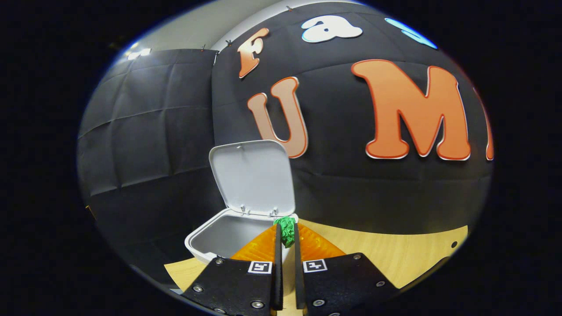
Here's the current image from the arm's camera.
Check if the green crumpled paper near 286,228 is closer to camera than the open bin near 206,239. yep
Which one is more distant from the lens: the spot at 218,104 or the spot at 384,202? the spot at 218,104
I'd like to know the distance between the green crumpled paper near 286,228 and the open bin near 206,239. about 24.6 cm
Of the spot at 354,202 and the spot at 384,169, which lies nearer to the camera? the spot at 384,169
Distance of the spot at 284,169 from the lens? about 27.6 cm
